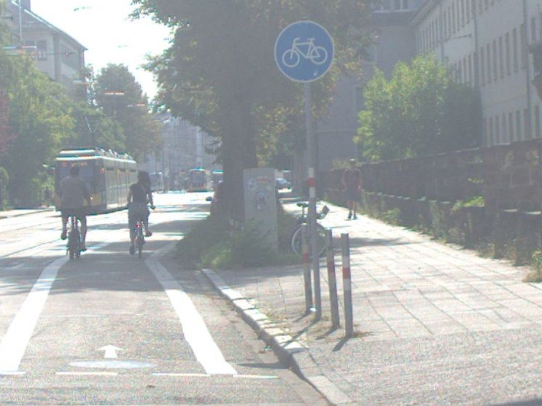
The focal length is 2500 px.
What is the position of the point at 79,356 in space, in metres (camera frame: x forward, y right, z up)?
(21.13, -1.63, -1.29)

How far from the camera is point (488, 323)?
21.7 metres

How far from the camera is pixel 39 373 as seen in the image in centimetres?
1912

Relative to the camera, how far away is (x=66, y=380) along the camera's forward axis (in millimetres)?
18720

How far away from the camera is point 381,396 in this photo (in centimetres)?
1742

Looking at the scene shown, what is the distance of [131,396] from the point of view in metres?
17.4

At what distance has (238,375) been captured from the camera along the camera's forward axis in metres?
19.3

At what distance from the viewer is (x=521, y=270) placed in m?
30.5

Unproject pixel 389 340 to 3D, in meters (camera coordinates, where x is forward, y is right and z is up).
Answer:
(20.95, 0.99, -1.15)

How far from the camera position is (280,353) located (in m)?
22.2

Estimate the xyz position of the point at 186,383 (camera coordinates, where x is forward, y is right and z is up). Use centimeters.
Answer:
(1846, -62, -133)

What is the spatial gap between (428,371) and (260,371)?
1703 millimetres

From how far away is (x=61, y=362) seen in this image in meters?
20.2
